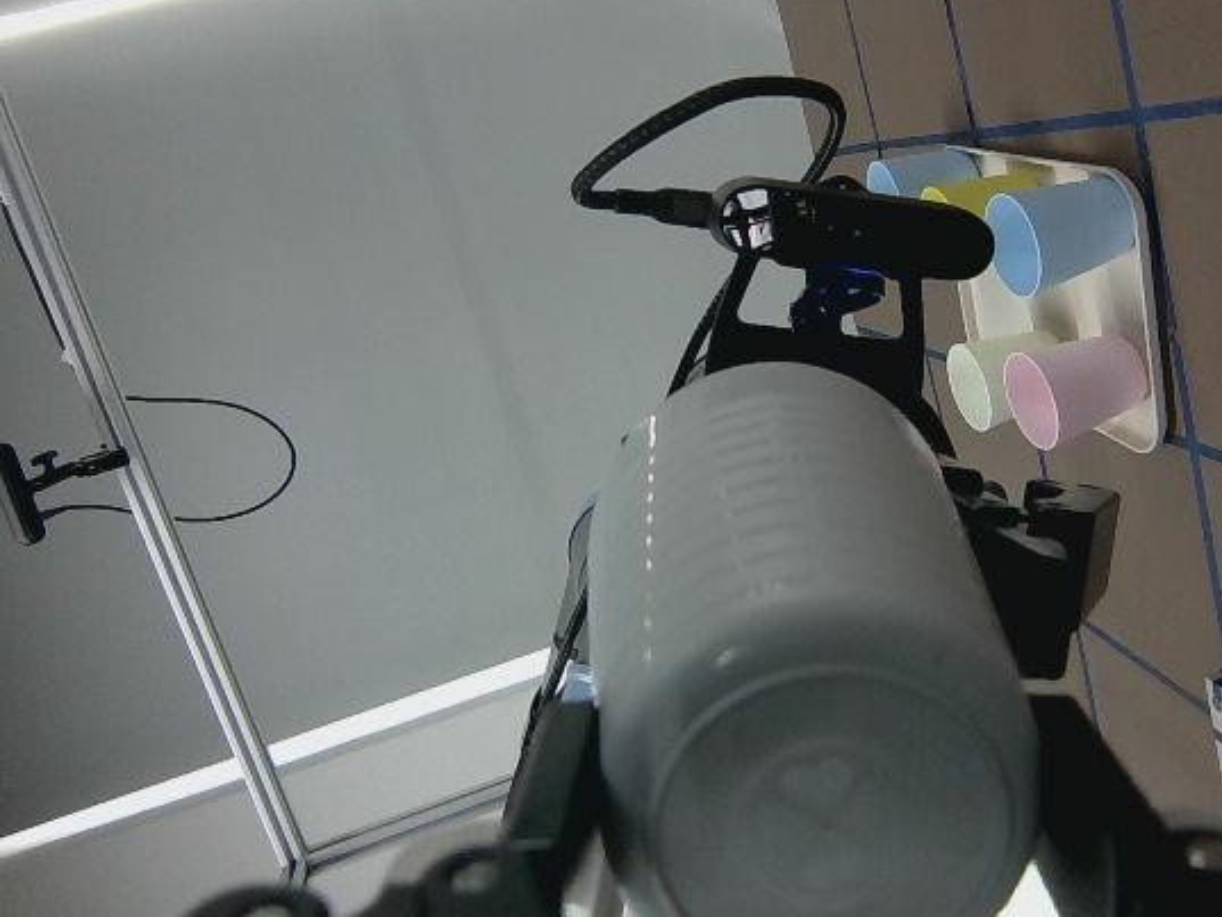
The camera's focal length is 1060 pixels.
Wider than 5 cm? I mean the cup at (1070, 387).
Yes.
